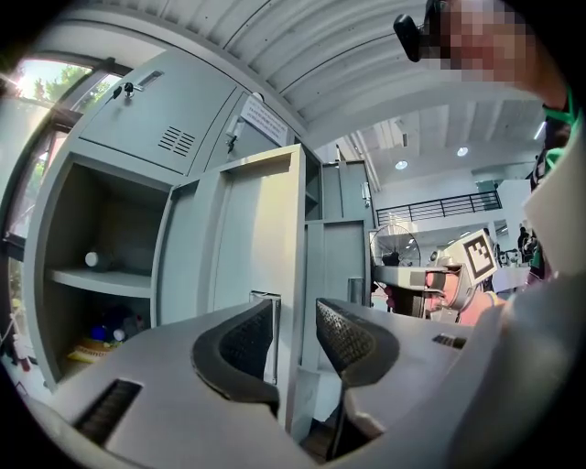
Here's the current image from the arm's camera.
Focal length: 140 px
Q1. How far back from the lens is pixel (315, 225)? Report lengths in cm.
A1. 37.4 centimeters

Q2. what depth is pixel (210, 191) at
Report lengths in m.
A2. 0.171 meters

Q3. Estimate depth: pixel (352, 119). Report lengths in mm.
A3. 1118 millimeters

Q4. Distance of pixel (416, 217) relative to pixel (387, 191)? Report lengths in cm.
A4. 175.2 centimeters

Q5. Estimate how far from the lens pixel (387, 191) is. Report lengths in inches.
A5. 222.6 inches

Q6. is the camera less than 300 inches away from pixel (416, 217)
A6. yes

